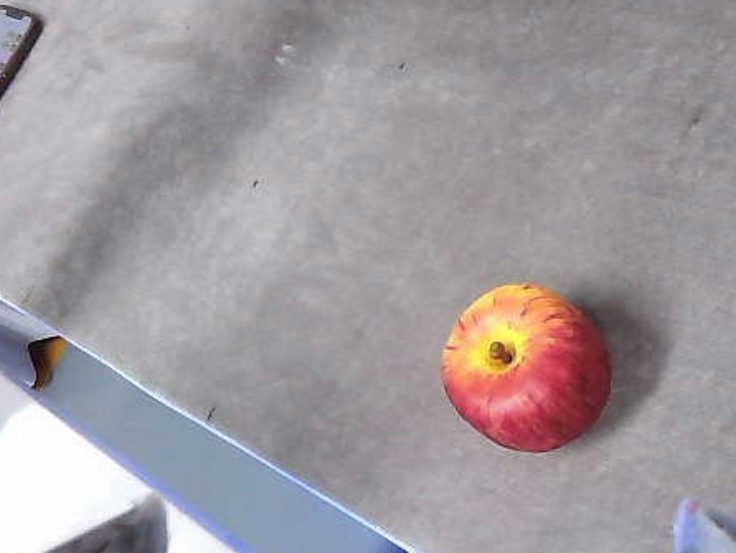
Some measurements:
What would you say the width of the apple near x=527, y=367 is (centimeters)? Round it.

7 cm

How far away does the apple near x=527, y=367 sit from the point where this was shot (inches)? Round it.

12 in

